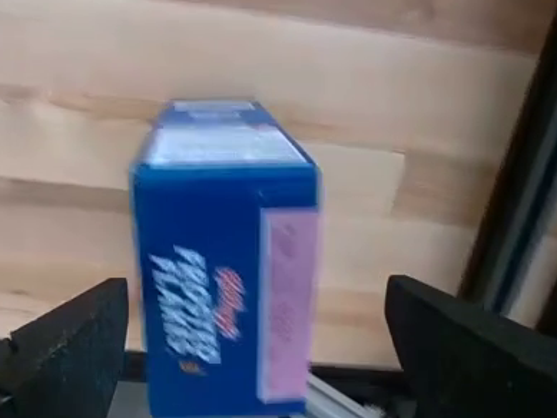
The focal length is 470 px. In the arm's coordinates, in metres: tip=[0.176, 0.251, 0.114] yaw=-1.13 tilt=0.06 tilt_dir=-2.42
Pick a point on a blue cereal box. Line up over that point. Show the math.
Blue cereal box: at (224, 249)
Spot straight below the gripper: (265, 282)
Offset right in the picture: about -0.010 m
Offset up in the picture: about 0.009 m
Picture right, in the arm's axes = (cos(yaw), sin(yaw)) = (cos(-1.13), sin(-1.13)) = (0.427, -0.904)
Picture up, in the arm's axes = (-sin(yaw), cos(yaw)) = (0.904, 0.427)
Move = offset right * picture right + offset up * picture up = -0.010 * (0.427, -0.904) + 0.009 * (0.904, 0.427) = (0.004, 0.013) m
New position = tip + move = (0.176, 0.251) + (0.004, 0.013) = (0.180, 0.264) m
Distance to move = sqrt(0.004^2 + 0.013^2) = 0.014 m
Lined up before moving (within 0.02 m)? 0.014 < 0.02, so yes
